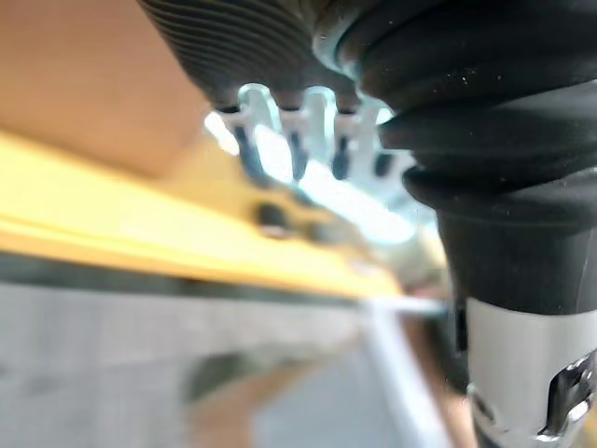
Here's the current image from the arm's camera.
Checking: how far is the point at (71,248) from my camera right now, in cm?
about 39.4 cm

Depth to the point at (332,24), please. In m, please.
about 0.055 m

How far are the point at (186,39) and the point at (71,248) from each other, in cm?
about 44.4 cm

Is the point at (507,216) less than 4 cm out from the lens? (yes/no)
no

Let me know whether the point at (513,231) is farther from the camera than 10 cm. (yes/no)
no

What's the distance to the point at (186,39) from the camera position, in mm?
about 71 mm

